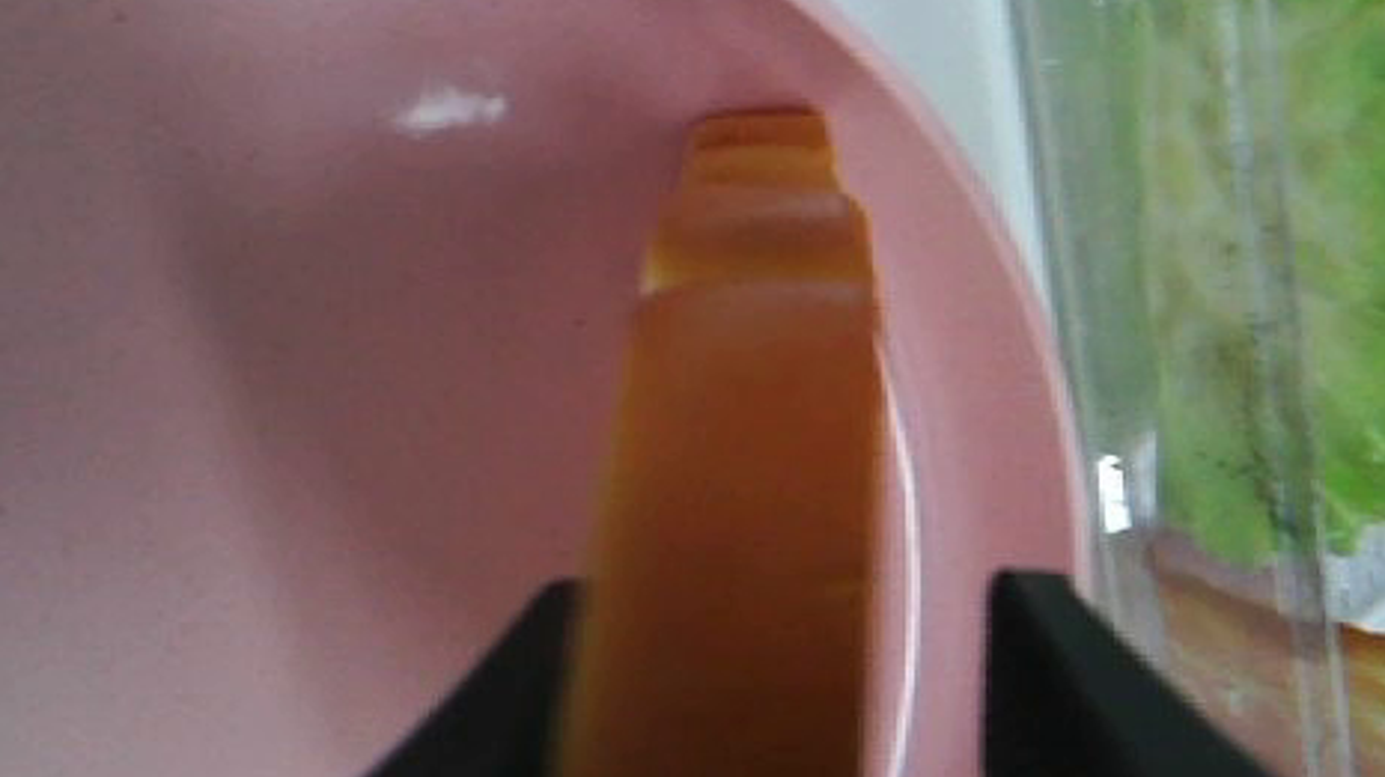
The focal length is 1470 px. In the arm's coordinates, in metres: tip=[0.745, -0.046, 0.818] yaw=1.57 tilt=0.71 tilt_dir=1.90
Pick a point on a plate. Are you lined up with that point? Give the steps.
Plate: at (269, 135)
Spot straight below the gripper: (380, 472)
Gap right in the picture ≈ -0.012 m
Gap up in the picture ≈ 0.041 m
Picture right, in the arm's axes = (cos(yaw), sin(yaw)) = (cos(1.57), sin(1.57)) = (0.001, 1.000)
Picture up, in the arm's axes = (-sin(yaw), cos(yaw)) = (-1.000, 0.001)
Move = gap right × picture right + gap up × picture up = -0.012 × (0.001, 1.000) + 0.041 × (-1.000, 0.001) = (-0.041, -0.012) m
New position = tip + move = (0.745, -0.046) + (-0.041, -0.012) = (0.704, -0.058) m
Length of the move = √((-0.041)² + (-0.012)²) = 0.043 m
Lined up (within 0.02 m)? 0.043 ≥ 0.02, so no
